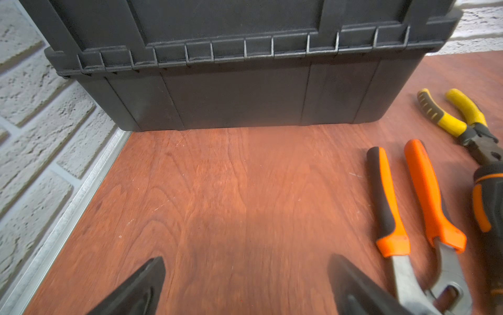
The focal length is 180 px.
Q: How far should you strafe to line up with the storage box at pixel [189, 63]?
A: The left-right offset of the storage box at pixel [189, 63] with respect to the end effector is 2.4 inches to the left.
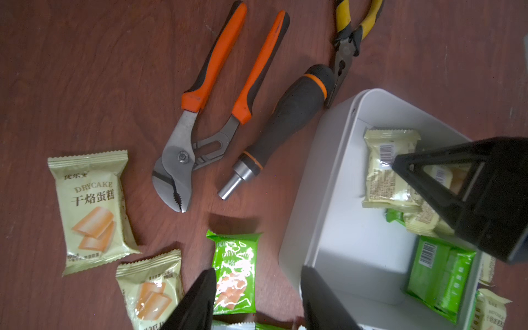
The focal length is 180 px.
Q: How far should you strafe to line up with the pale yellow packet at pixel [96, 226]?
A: The left-right offset of the pale yellow packet at pixel [96, 226] with respect to the end effector is 5.1 inches to the left.
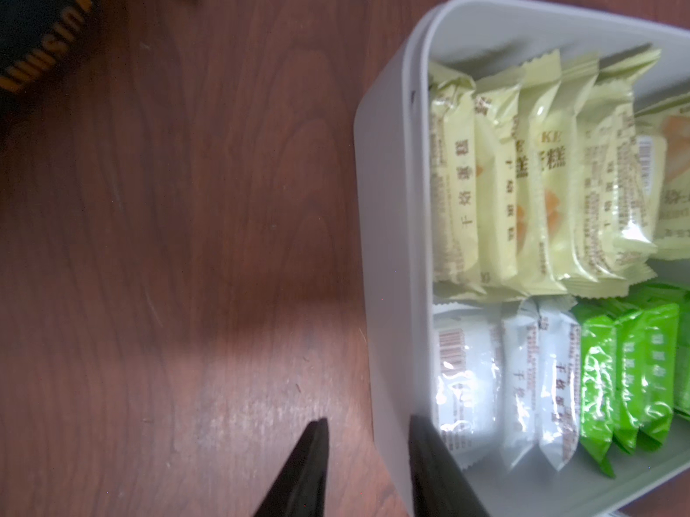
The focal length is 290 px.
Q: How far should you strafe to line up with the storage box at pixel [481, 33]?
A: The left-right offset of the storage box at pixel [481, 33] with respect to the end effector is 1.4 inches to the right.
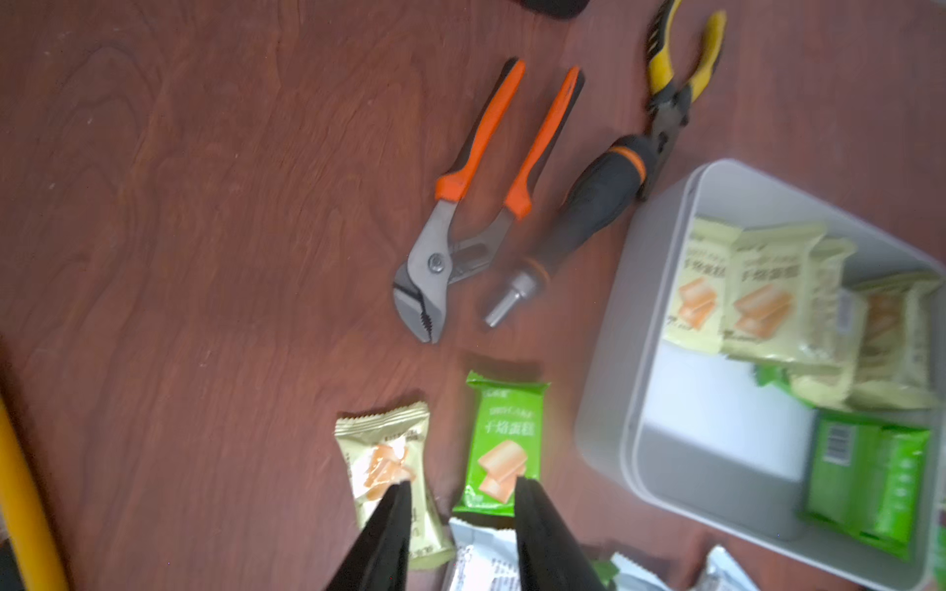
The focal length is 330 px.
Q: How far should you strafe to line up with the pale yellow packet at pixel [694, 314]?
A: The left-right offset of the pale yellow packet at pixel [694, 314] with respect to the end effector is 5.9 inches to the right.
